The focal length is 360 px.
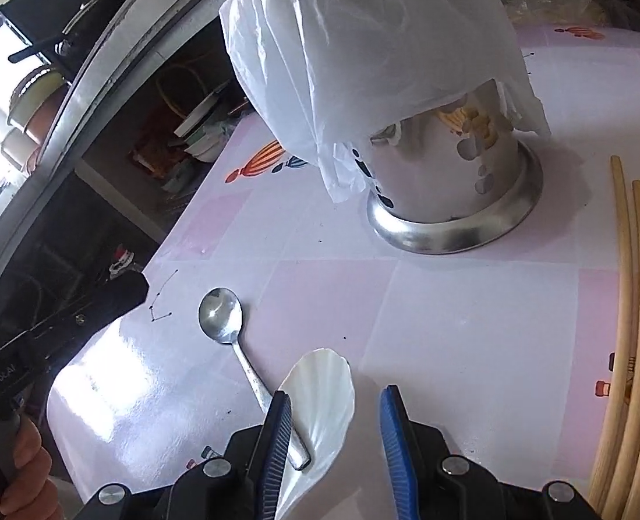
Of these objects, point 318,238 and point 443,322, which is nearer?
point 443,322

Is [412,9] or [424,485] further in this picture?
[412,9]

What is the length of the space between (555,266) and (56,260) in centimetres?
159.2

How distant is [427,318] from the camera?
0.17m

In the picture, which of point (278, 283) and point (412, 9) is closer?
point (412, 9)

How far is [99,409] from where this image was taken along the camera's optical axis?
26.6 centimetres

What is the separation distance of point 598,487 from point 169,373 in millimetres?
278

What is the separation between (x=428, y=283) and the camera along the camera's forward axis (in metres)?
0.18

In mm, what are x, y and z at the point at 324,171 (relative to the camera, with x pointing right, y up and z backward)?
(2, 44, -175)

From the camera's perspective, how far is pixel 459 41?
11.0 centimetres

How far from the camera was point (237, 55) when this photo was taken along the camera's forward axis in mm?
140

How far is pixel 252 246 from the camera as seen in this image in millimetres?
304

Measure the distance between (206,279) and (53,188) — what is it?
3.557 ft

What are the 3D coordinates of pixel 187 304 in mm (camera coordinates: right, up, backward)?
(-119, -37, -304)

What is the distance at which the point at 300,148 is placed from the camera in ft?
0.57

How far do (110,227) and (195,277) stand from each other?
4.618ft

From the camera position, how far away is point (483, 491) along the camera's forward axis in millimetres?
59
